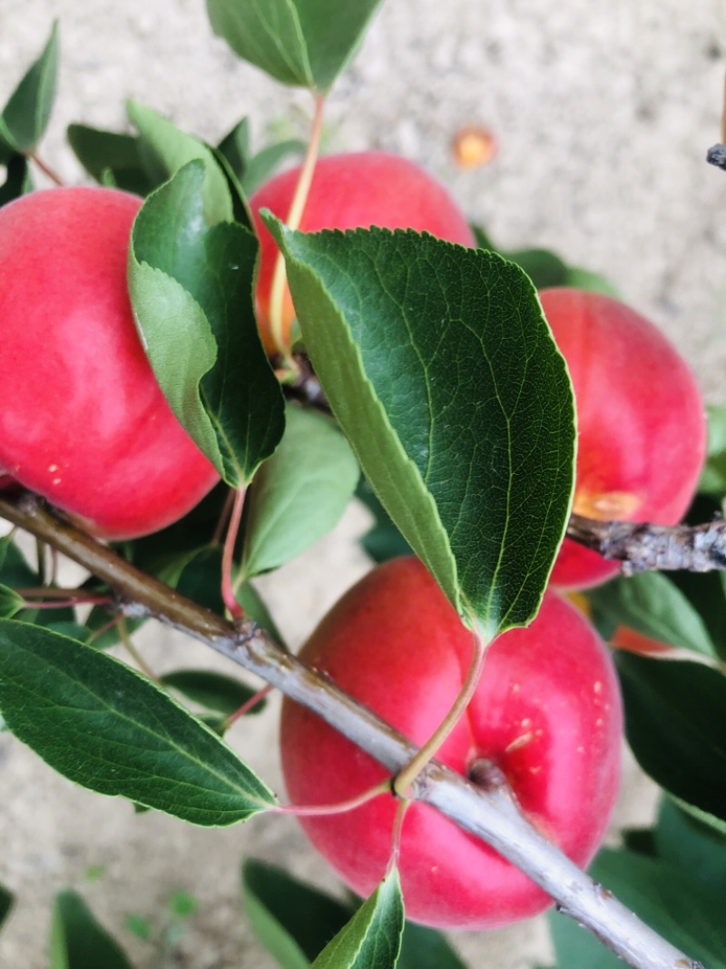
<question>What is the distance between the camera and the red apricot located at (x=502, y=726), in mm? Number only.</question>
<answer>184</answer>
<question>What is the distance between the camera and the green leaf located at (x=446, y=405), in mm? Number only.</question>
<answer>145</answer>
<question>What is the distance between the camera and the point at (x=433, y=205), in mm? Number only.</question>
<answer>207</answer>
